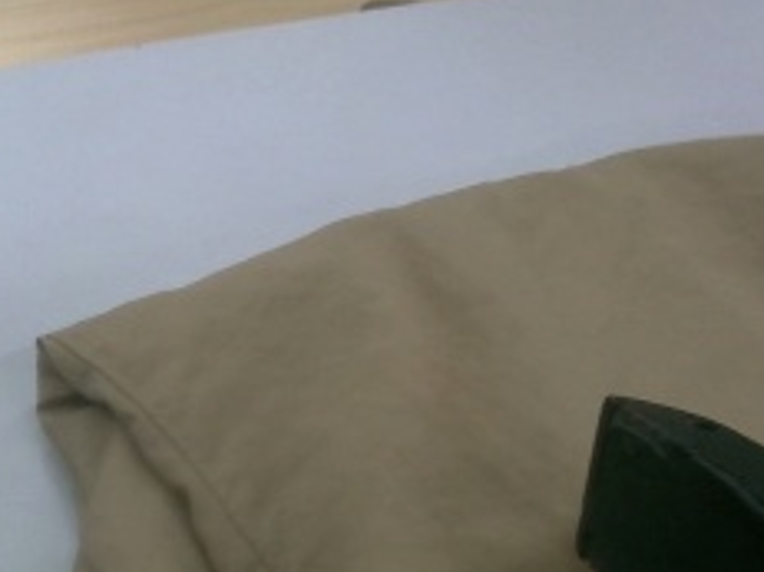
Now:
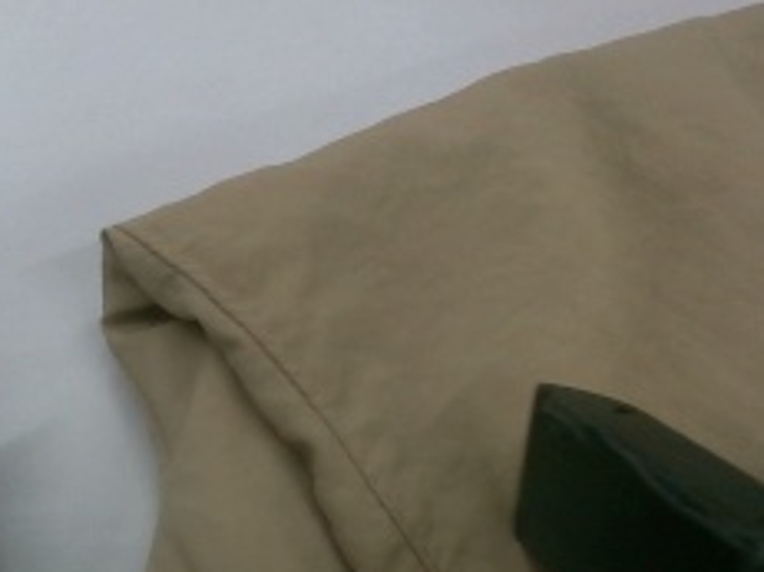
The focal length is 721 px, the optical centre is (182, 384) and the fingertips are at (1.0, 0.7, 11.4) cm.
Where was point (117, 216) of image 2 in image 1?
[48, 327]
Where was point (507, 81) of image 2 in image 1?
[341, 229]
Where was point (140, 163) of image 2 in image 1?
[65, 286]
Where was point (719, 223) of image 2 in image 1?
[500, 333]
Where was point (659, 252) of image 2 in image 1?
[457, 355]
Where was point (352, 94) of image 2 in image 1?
[230, 234]
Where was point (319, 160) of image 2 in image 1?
[202, 286]
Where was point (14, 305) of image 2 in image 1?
out of view
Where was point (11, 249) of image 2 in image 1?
out of view
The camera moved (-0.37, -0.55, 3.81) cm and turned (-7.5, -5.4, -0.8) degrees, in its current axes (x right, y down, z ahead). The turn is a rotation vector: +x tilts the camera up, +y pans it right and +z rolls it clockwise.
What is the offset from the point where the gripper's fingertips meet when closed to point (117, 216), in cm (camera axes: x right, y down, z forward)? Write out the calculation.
Match in image 1: (48, 327)
Lens distortion: small
Without the rotation = (48, 327) rotated by (7.5, 5.4, 0.8) degrees = (117, 230)
Disparity in y = 230 - 216 = 14 px
Pixels from centre = 230 - 384 = -154 px
Depth = (focal length · move down - pixels from centre · move ahead) / disparity = (721 · (-0.55) - (-154) · 3.81) / 14 = (-396.55 - (-586.74)) / 14 = 190.19 / 14 = 13.6 cm
Right of the camera = (x - centre x) · depth / focal length = (117 - 182) · 13.6 / 721 = -1.2 cm
Down from the camera = (y - centre y) · depth / focal length = (216 - 384) · 13.6 / 721 = -3.2 cm
Offset = (right, down, depth) - fingertips = (-1.2, -3.2, 13.6) - (1.0, 0.7, 11.4) = (-2.2, -3.9, 2.2) cm
Between the fingers? no
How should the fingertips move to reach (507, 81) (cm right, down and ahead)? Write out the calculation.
Match in image 1: (341, 229)
Lens distortion: small
Without the rotation = (341, 229) rotated by (7.5, 5.4, 0.8) degrees = (425, 124)
Disparity in x = 425 - 507 = -82 px
Pixels from centre = 425 - 182 = 243 px
Depth = (focal length · move right - pixels from centre · move ahead) / disparity = (721 · (-0.37) - 243 · 3.81) / (-82) = (-266.77 - 925.83) / (-82) = -1192.6 / (-82) = 14.5 cm
Right of the camera = (x - centre x) · depth / focal length = (507 - 182) · 14.5 / 721 = 6.5 cm
Down from the camera = (y - centre y) · depth / focal length = (81 - 384) · 14.5 / 721 = -6.1 cm
Offset = (right, down, depth) - fingertips = (6.5, -6.1, 14.5) - (1.0, 0.7, 11.4) = (5.5, -6.8, 3.1) cm
Between the fingers? no
